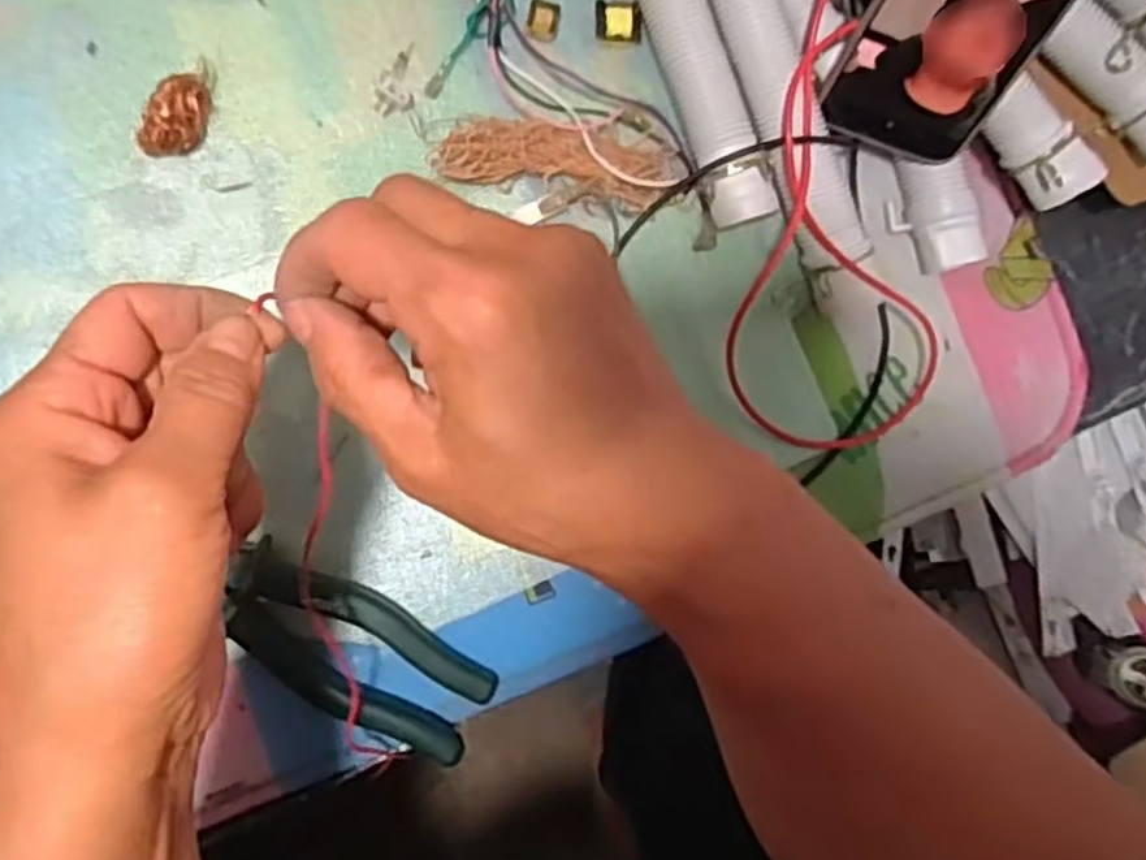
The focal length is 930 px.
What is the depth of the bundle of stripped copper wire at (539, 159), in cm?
46.4
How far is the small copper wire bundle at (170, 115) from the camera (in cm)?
45.2
